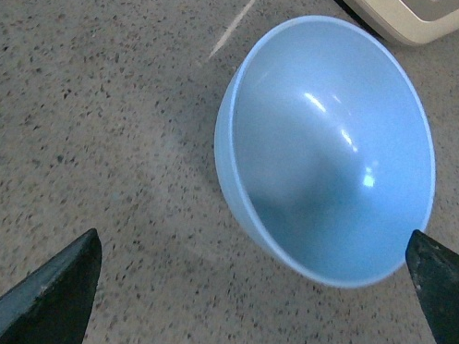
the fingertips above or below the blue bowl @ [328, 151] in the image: Below
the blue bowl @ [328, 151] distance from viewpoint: 23 cm
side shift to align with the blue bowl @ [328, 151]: Right: 6 cm
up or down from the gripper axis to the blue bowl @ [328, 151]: Down
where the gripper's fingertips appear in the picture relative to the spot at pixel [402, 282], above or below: Above
